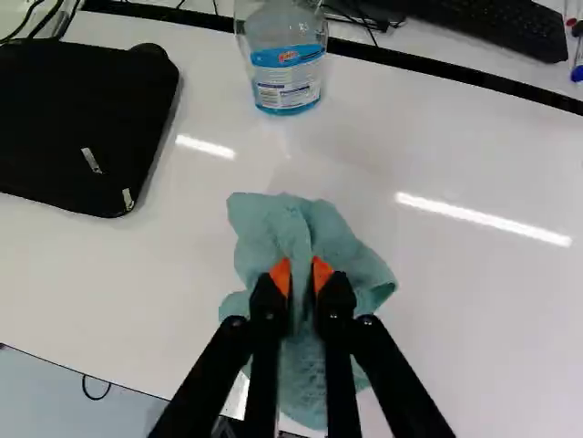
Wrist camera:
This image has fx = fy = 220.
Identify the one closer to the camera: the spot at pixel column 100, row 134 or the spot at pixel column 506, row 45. The spot at pixel column 100, row 134.
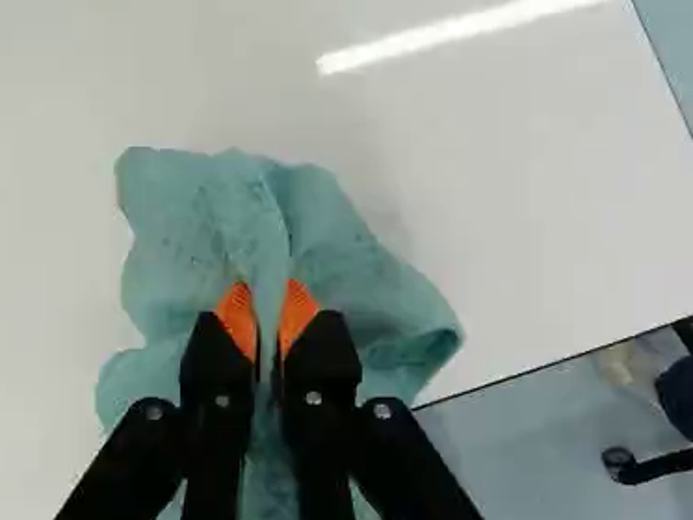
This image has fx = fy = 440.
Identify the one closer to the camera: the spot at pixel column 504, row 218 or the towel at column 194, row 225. The towel at column 194, row 225.
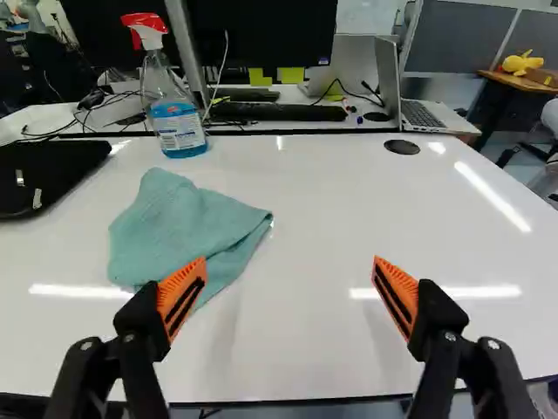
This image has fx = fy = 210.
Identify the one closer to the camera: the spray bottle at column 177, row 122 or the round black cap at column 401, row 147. The spray bottle.
